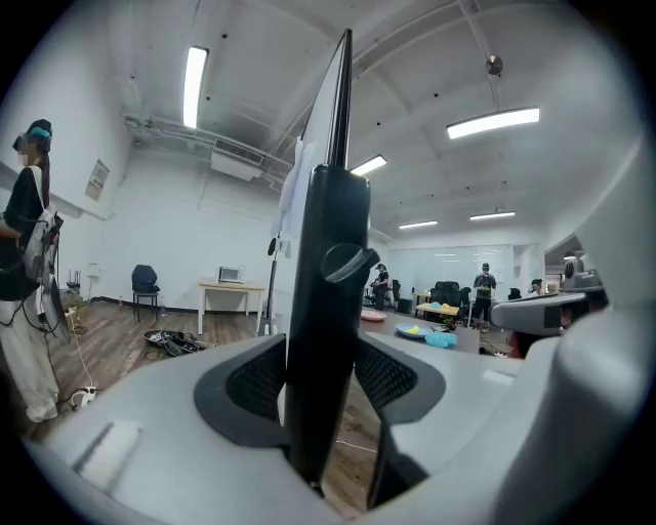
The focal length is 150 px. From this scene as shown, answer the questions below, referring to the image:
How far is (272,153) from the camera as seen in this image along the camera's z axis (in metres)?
2.438

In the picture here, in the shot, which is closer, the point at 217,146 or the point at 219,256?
the point at 217,146

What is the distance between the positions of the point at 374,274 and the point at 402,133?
4.530 metres

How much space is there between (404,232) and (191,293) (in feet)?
22.450

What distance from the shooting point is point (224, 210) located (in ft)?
8.862

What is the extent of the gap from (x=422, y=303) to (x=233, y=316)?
5.362 m

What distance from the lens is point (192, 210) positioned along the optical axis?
7.495ft

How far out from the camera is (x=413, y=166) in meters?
2.977

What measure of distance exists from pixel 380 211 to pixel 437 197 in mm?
2159

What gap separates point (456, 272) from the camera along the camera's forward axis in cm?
410.0

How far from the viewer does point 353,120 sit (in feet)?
6.739

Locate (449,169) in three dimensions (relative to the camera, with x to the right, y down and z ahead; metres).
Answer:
(2.892, -2.159, 2.766)

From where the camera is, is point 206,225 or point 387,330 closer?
point 387,330

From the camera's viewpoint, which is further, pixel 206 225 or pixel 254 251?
pixel 254 251

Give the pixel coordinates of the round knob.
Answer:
(344, 263)

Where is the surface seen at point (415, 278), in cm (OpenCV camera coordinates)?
(318.7, 62.7, 509.5)

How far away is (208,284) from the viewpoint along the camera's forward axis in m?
1.763

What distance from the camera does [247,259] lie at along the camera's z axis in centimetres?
302.2
